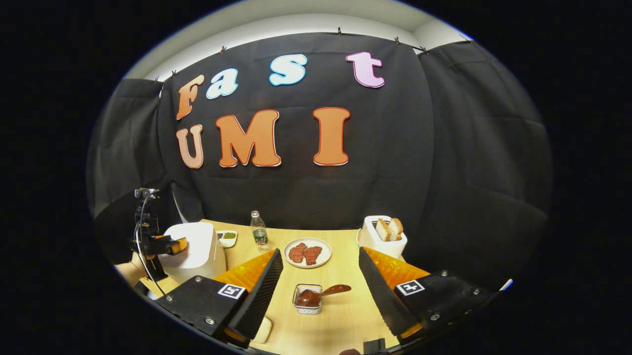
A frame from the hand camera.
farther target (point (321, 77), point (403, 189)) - point (403, 189)
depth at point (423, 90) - 55.0 centimeters
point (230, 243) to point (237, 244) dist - 3.7 centimeters
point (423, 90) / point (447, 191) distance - 60.8 centimeters
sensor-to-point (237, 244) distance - 61.9 centimeters
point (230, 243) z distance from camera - 59.9 centimeters
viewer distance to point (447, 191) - 55.9 centimeters
